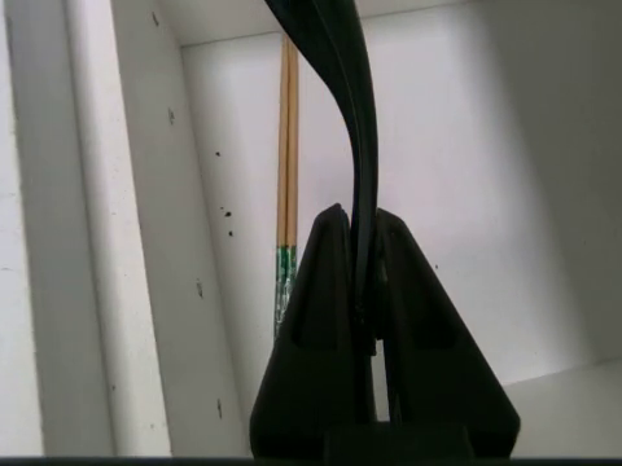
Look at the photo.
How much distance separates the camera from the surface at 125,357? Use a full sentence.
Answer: Looking through the camera, the surface at 125,357 is about 13.8 centimetres away.
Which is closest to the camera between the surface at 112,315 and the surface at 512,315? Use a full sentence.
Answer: For the surface at 112,315 versus the surface at 512,315, closer to the camera is the surface at 112,315.
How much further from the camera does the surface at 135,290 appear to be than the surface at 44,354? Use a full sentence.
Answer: The front-to-back separation from the surface at 44,354 back to the surface at 135,290 is 2.3 centimetres.
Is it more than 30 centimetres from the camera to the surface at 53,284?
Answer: No
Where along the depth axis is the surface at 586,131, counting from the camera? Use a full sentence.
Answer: The distance between the camera and the surface at 586,131 comes out to 28.2 centimetres.
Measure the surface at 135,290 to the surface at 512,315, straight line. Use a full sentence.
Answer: The estimated distance from the surface at 512,315 to the surface at 135,290 is 22.5 centimetres.
